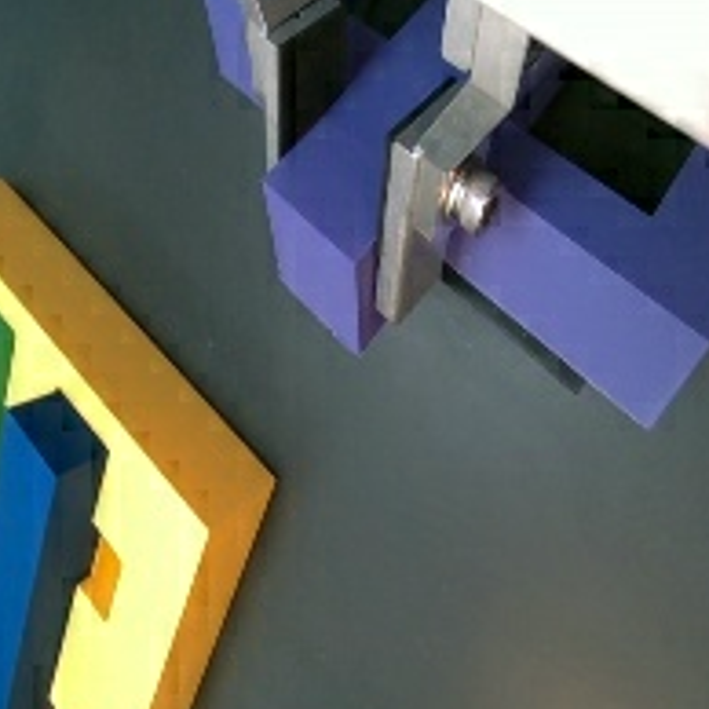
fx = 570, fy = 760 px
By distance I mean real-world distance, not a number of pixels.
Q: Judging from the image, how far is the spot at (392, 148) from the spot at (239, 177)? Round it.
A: 6in
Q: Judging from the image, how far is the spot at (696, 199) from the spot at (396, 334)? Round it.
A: 5in
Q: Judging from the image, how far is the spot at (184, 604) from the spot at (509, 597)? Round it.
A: 5in
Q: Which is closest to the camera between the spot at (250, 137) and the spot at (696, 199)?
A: the spot at (696, 199)
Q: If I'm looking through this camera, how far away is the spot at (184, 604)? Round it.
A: 10in
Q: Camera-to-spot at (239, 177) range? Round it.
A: 10in
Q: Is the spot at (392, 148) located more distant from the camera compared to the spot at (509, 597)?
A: no
